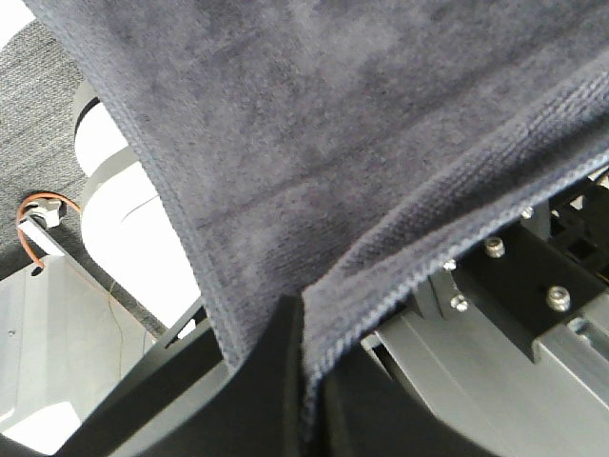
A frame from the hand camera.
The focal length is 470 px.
Of the spot at pixel x=571, y=359 and the spot at pixel x=54, y=141, is the latter farther from the camera?
(A) No
(B) Yes
Answer:
B
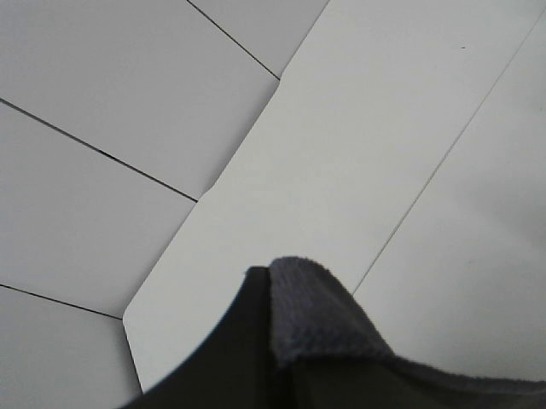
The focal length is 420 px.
Of the spot at pixel x=389, y=391 and the spot at pixel x=514, y=117, is the latter farther from the camera?
(A) No
(B) Yes
Answer:
B
